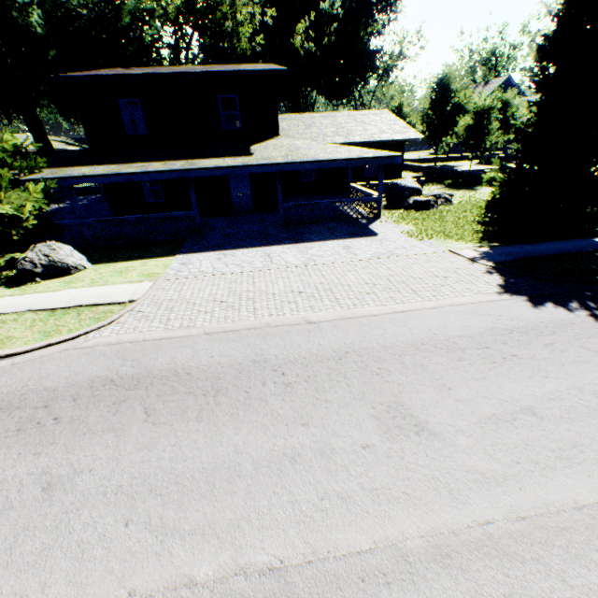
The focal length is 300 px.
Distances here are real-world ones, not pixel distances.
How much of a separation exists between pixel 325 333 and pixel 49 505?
4.96 metres

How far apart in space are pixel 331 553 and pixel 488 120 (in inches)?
1182

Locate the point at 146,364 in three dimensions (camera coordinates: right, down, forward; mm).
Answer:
(-3010, 1298, 5891)

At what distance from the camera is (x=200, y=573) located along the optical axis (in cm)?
298

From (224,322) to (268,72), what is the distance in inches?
568

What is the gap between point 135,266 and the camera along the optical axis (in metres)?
11.0

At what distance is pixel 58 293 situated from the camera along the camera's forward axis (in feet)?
29.2

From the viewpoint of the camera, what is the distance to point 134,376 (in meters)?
5.62

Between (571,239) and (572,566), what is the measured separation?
11742 mm

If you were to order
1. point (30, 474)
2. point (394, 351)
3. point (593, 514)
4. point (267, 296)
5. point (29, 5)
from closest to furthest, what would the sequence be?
point (593, 514)
point (30, 474)
point (394, 351)
point (267, 296)
point (29, 5)

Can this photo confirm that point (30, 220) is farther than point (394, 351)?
Yes

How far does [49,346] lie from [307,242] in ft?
29.4

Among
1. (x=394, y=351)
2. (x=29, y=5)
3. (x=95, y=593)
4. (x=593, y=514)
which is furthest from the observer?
(x=29, y=5)

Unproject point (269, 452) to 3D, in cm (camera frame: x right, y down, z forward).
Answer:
(-40, 211, 410)

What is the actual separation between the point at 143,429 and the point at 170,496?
4.16ft

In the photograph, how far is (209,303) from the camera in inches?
314

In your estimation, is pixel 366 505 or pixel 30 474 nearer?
pixel 366 505

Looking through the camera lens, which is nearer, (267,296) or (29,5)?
(267,296)

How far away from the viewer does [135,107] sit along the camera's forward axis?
74.7 ft

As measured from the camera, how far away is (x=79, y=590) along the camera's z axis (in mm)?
2910

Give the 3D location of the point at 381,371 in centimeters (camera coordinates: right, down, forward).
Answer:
(149, 131, 540)

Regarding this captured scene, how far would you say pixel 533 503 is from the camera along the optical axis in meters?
3.39

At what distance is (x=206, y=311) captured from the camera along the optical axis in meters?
7.62
